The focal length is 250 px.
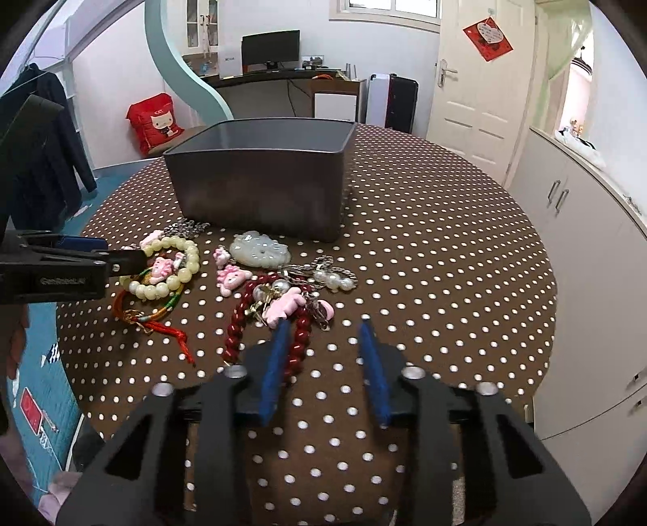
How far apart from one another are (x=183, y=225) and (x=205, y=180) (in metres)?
0.054

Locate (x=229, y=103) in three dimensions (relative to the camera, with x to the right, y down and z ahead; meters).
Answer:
(-0.924, -1.583, 1.973)

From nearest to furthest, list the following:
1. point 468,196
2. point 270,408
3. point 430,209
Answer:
point 270,408
point 430,209
point 468,196

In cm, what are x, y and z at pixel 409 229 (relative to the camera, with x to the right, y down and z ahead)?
(7.2, -2.9, 19.9)

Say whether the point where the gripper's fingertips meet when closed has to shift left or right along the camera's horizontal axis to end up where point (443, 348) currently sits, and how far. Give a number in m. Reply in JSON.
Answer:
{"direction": "right", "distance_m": 0.067}

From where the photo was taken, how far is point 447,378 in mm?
110

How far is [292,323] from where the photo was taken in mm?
135

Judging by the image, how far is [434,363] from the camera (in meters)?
0.117

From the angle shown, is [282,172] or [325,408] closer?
[325,408]

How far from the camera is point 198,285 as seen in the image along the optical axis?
15.3cm

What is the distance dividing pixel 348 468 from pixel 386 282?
4.44 inches

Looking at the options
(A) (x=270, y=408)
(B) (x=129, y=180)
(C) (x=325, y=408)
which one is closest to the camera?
(A) (x=270, y=408)

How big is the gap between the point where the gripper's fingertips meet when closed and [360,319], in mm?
23

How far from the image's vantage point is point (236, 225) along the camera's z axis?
193mm

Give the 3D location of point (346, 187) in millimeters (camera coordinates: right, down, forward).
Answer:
(20, -64, 202)

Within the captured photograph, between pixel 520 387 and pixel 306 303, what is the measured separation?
142 millimetres

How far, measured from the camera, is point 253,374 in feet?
0.255

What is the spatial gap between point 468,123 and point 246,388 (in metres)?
2.268

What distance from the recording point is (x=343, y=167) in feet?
0.484

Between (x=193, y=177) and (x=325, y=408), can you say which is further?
(x=193, y=177)

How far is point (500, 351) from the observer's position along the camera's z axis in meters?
0.118

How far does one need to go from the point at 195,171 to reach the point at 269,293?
0.110 meters

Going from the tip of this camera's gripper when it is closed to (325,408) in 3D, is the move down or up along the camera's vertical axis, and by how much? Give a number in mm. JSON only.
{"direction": "down", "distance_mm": 31}

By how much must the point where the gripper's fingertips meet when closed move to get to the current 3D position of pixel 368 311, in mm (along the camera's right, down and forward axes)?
(25, -9, 13)

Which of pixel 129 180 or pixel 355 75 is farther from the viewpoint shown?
pixel 355 75

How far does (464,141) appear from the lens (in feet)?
5.511

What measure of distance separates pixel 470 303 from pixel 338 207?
111 millimetres
